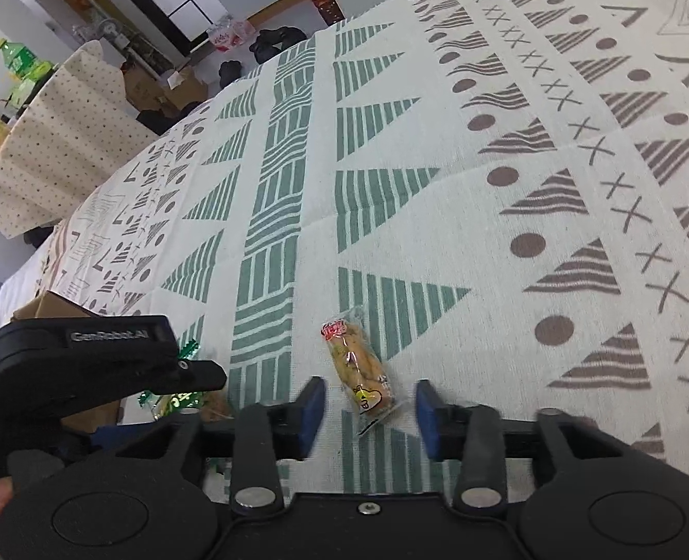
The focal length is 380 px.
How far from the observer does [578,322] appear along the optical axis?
14.1cm

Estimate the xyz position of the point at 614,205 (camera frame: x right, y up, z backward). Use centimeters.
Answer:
(13.3, 3.9, -15.5)

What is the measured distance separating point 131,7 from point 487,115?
334.8 cm

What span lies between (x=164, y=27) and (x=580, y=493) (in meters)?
3.50

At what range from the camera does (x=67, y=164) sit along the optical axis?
0.71 meters

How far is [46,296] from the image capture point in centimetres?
23.1

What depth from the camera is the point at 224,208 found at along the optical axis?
1.066 ft

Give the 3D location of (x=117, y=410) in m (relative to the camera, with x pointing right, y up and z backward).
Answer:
(-0.193, -0.107, -0.271)

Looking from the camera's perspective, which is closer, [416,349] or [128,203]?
[416,349]

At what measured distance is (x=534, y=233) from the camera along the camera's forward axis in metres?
0.17

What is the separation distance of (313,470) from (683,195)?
0.23 metres

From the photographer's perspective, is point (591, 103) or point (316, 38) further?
point (316, 38)

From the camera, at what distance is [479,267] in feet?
0.58

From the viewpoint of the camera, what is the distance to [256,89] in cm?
41.9

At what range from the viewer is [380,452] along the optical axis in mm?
158

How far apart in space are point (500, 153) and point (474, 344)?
0.377 ft

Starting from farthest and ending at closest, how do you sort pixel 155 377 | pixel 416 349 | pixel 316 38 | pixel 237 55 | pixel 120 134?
pixel 237 55
pixel 120 134
pixel 316 38
pixel 416 349
pixel 155 377
